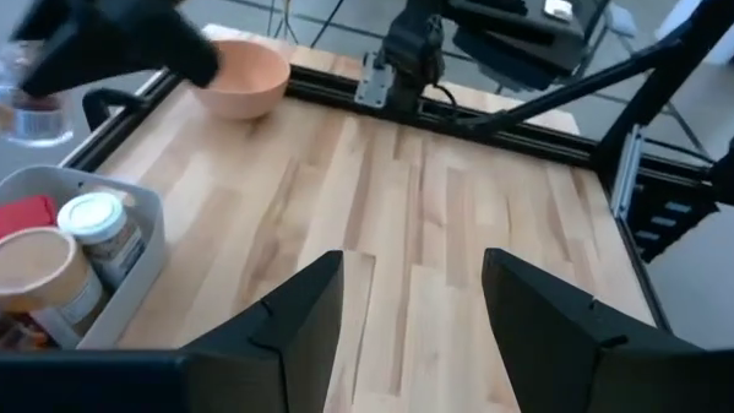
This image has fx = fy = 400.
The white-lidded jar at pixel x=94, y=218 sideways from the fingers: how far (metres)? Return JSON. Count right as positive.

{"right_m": -0.240}

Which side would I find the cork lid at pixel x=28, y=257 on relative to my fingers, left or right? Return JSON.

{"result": "left"}

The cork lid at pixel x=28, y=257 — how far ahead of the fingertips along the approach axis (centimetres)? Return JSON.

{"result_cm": 15.2}

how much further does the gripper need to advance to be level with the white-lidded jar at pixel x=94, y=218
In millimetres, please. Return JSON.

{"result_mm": 193}

